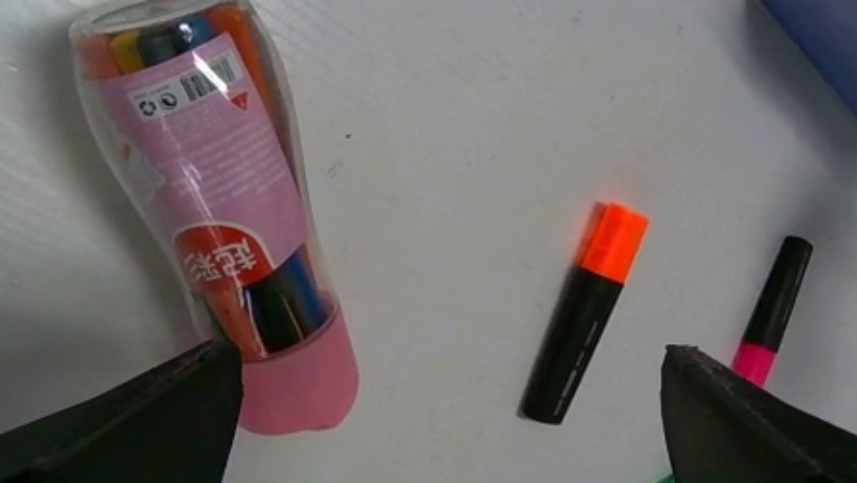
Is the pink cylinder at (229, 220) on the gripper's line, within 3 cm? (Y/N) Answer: N
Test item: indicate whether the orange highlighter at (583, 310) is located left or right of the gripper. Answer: right
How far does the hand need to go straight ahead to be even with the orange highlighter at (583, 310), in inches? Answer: 4.8
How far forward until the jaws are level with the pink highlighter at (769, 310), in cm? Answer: 19.8
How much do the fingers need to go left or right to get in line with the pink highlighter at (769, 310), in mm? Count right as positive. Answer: 188
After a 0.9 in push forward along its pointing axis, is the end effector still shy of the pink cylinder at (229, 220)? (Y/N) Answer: Y
